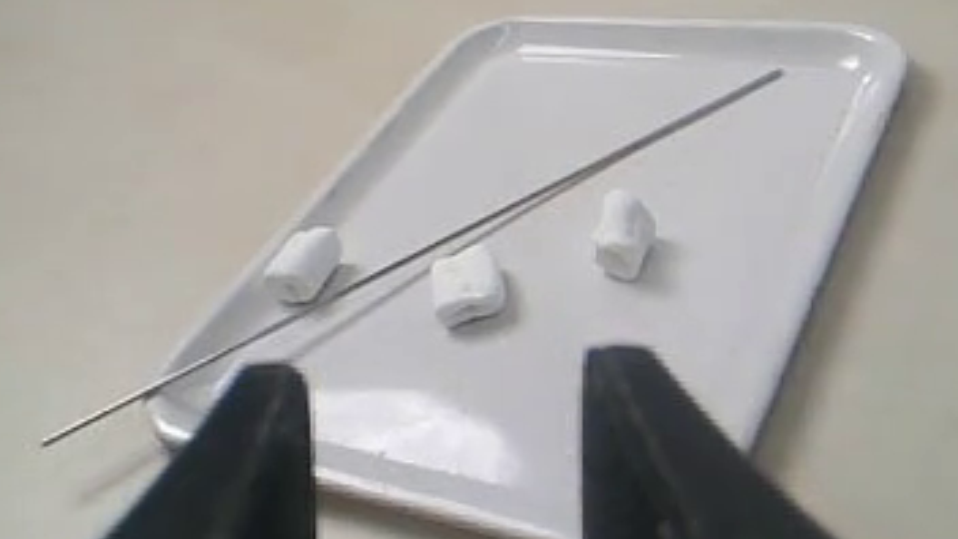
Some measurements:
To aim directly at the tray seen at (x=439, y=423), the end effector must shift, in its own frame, down.
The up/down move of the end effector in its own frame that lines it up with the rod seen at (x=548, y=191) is 0.130 meters down.
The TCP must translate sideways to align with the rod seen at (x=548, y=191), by 0.045 meters right.
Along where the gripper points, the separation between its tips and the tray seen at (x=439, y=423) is 0.240 meters.
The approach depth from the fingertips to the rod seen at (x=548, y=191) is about 0.342 meters.
